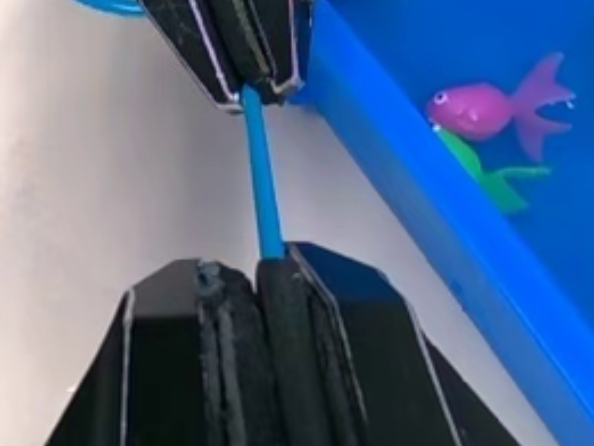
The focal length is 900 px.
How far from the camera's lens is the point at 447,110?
256mm

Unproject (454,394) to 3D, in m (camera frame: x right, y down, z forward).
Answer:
(0.012, 0.013, 0.068)

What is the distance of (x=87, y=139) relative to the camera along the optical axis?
322 mm

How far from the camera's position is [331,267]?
82mm

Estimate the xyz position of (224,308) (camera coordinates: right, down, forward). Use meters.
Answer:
(-0.006, 0.007, 0.075)

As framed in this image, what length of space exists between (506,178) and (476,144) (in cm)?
1.3

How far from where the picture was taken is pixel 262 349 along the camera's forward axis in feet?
0.236

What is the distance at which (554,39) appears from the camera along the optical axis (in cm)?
28.2

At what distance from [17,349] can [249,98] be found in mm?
202

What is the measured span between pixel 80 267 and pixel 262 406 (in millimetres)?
241

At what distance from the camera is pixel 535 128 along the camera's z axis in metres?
0.266

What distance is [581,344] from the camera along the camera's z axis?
6.96 inches

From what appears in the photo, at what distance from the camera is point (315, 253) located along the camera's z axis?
8.5 centimetres

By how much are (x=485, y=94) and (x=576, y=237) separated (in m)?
0.047

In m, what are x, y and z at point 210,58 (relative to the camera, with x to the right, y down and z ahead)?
(-0.011, -0.021, 0.115)

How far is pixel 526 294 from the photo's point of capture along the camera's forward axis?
7.17 inches
